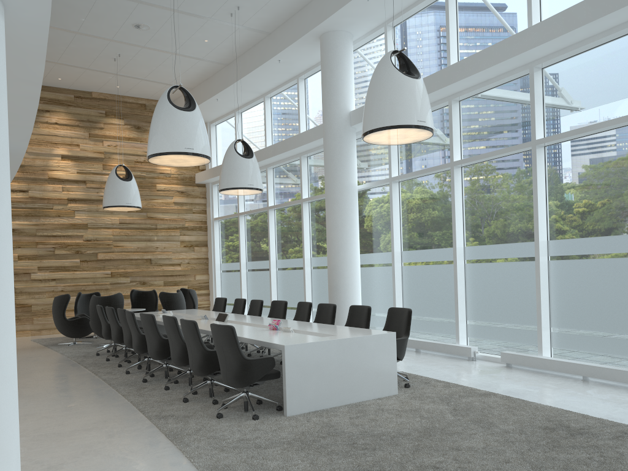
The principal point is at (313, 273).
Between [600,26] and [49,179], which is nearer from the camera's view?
[600,26]

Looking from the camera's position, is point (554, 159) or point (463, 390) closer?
point (463, 390)

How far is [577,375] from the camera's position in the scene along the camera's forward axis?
7099mm

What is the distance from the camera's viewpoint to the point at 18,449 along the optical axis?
3152 mm

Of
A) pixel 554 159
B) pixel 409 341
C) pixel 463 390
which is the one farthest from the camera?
pixel 409 341

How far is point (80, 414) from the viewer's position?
5.94m

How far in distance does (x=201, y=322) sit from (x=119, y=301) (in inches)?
153

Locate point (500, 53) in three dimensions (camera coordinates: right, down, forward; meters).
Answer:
(2.59, -3.05, 7.55)

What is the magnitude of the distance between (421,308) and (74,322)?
7.45 metres

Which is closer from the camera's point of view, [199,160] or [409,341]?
[199,160]

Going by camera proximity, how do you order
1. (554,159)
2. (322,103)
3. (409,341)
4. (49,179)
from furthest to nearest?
(49,179) → (322,103) → (409,341) → (554,159)

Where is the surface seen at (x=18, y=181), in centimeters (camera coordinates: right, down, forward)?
(-777, -241, 1428)

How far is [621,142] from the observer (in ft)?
21.8

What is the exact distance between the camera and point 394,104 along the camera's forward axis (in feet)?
20.5

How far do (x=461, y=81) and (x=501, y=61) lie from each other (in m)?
0.83

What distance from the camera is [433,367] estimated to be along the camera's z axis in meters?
8.07

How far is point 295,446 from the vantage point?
460cm

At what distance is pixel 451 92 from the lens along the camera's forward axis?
28.8 feet

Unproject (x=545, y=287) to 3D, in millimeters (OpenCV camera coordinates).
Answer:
(3237, 198, 7603)

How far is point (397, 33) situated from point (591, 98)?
447cm

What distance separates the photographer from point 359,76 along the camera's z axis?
1127 centimetres

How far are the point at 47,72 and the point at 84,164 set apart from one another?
250cm

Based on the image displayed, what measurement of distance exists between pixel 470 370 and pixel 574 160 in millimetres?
3174
